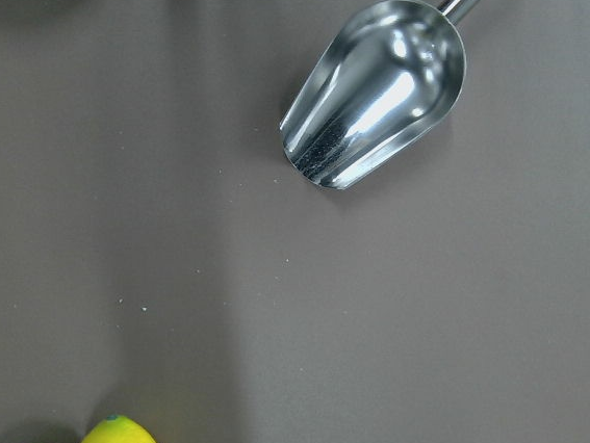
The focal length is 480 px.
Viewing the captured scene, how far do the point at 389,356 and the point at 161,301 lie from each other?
18.6 centimetres

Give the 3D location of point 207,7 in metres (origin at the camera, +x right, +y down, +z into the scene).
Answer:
(-0.068, -0.167, 0.375)

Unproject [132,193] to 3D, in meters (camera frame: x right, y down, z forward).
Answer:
(-0.127, -0.022, 0.381)

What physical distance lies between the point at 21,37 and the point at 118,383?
281mm

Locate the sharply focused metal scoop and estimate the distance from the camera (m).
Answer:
[375, 94], 0.349 m

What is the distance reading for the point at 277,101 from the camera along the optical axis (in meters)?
0.377

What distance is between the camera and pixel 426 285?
14.96 inches

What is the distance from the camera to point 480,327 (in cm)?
38.0

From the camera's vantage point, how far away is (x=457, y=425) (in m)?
0.383

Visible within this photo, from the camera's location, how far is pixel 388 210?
378mm

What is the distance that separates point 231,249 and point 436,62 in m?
0.208

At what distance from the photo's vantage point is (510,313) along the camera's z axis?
379 millimetres

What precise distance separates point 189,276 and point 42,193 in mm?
132

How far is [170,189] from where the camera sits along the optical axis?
0.380m

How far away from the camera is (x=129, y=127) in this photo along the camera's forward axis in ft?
1.244
